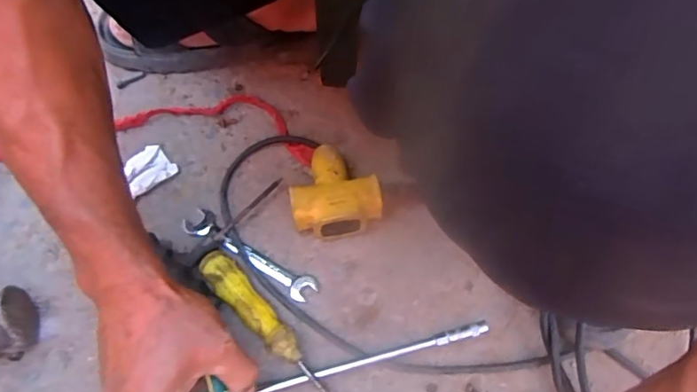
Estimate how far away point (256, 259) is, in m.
0.473
